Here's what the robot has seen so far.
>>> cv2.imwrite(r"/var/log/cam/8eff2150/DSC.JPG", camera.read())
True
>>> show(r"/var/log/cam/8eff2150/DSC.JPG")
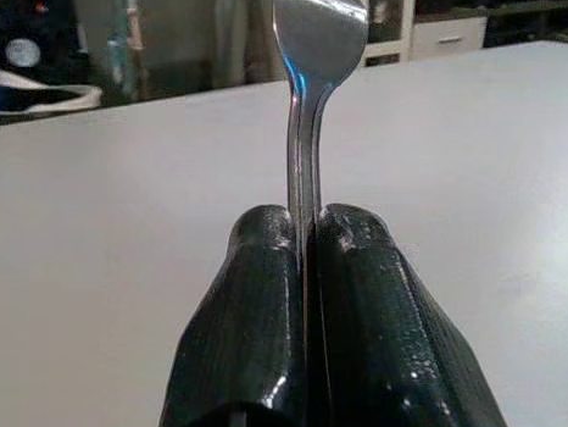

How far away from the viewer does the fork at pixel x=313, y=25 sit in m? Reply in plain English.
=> 0.116 m, roughly.
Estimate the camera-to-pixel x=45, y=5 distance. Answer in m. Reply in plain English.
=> About 1.027 m.
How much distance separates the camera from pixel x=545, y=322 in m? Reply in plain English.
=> I'd say 0.282 m.
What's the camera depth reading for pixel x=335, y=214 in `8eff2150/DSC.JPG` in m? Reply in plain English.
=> I'd estimate 0.092 m.
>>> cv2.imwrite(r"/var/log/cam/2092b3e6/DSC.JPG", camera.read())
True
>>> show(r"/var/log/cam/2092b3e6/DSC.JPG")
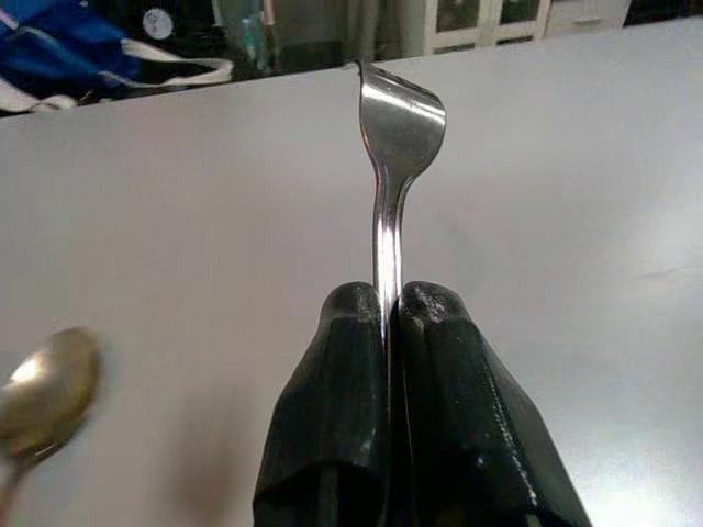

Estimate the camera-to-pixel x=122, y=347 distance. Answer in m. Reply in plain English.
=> 0.228 m, roughly.
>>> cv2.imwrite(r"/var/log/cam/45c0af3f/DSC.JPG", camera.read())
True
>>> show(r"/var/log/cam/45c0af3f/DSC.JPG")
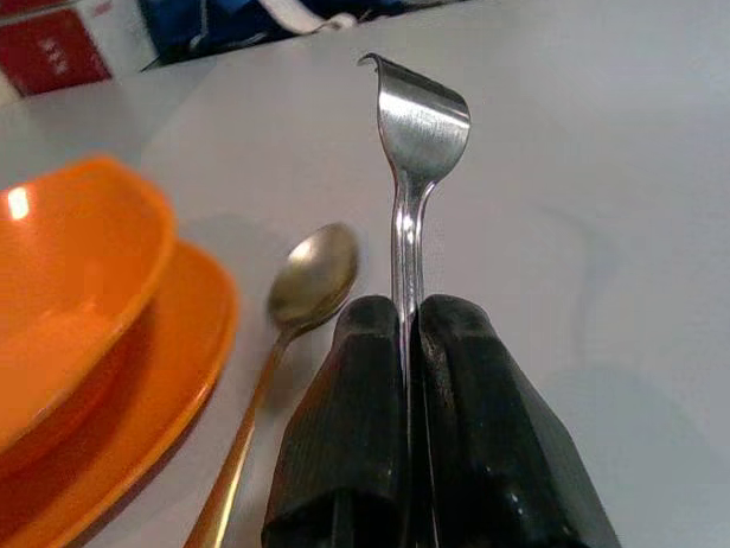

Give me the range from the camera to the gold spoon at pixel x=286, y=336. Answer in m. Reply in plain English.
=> It's 0.210 m away.
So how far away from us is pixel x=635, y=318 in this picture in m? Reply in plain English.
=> Depth: 0.179 m.
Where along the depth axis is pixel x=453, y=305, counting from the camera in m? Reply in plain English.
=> 0.087 m from the camera.
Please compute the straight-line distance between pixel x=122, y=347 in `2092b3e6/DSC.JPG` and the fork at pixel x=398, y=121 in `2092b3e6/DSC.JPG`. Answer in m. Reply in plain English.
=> approx 0.189 m
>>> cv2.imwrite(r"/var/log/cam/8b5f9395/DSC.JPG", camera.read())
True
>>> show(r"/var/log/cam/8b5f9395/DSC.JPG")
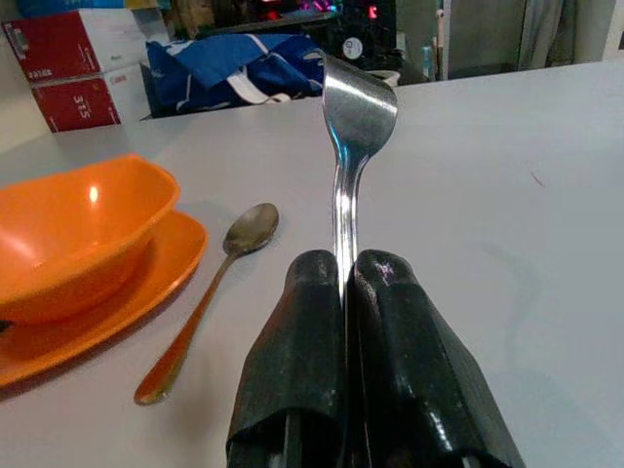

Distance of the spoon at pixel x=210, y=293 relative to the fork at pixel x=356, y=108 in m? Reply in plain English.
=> About 0.183 m, straight-line.
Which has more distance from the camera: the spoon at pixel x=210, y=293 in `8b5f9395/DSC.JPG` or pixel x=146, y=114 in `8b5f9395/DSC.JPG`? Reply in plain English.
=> That's pixel x=146, y=114 in `8b5f9395/DSC.JPG`.
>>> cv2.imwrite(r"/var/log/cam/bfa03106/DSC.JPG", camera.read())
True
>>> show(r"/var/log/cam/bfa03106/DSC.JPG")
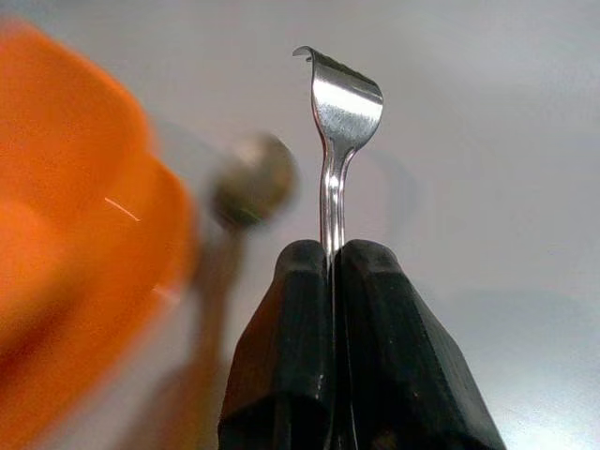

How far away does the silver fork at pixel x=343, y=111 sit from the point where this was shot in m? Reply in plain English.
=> I'd estimate 0.117 m.
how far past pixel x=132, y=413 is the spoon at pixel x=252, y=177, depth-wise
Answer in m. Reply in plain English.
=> Depth difference is 0.079 m.
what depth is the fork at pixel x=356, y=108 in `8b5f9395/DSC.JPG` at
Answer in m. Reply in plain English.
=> Maybe 0.118 m.
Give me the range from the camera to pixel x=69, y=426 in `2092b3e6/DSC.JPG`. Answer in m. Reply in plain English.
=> Somewhere near 0.189 m.
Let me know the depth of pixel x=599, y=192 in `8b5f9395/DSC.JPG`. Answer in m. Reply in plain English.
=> Pixel x=599, y=192 in `8b5f9395/DSC.JPG` sits about 0.314 m away.
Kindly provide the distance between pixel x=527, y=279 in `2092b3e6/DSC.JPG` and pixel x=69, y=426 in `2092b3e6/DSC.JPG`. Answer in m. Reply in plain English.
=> About 0.244 m.
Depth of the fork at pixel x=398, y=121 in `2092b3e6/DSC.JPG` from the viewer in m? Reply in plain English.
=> Its depth is about 0.119 m.
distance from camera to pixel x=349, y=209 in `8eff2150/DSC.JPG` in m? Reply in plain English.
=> It's roughly 0.094 m from the lens.
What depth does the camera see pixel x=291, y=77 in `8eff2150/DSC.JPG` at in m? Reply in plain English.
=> Looks like 0.116 m.
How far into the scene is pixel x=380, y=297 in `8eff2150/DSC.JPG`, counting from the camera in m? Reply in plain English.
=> Approximately 0.066 m.
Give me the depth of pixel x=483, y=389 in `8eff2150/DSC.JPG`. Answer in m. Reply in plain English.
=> Its depth is about 0.063 m.
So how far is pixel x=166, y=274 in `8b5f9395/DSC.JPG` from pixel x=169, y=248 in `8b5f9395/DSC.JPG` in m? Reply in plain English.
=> 0.032 m
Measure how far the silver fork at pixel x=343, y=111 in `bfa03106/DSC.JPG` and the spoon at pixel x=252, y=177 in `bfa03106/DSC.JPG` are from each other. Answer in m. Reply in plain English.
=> About 0.100 m.
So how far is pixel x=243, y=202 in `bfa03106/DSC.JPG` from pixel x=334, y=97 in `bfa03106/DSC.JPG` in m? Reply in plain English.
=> It comes to 0.092 m.
